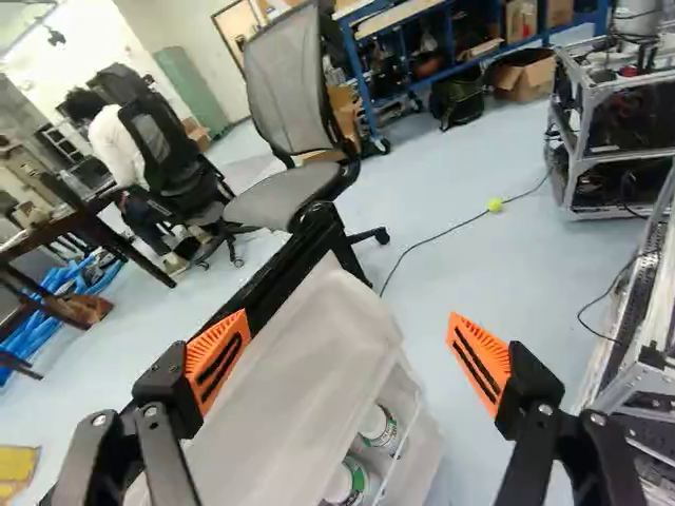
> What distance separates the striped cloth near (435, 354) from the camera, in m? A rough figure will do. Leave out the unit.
no striped cloth in view
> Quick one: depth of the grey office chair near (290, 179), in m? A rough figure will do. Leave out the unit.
1.1
